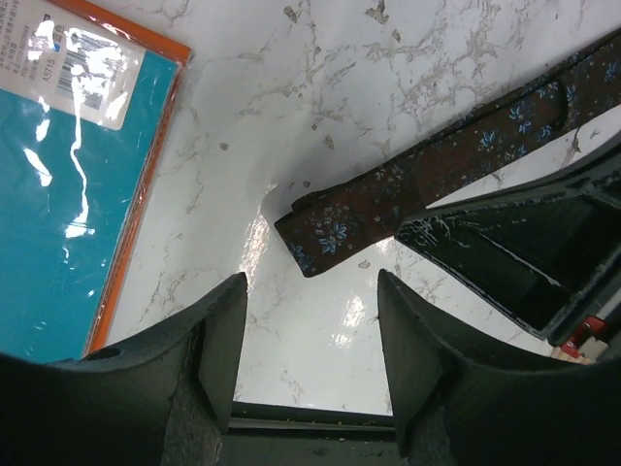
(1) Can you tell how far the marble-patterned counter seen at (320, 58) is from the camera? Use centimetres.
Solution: 25.5cm.
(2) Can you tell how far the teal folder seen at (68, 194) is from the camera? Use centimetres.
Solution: 18.6cm.
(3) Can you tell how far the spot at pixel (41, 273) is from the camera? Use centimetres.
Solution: 19.4cm.
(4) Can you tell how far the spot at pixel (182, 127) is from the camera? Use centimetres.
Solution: 23.5cm.
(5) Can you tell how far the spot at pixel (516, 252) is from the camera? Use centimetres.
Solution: 16.6cm.
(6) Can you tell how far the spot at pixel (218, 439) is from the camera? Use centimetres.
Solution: 10.5cm.
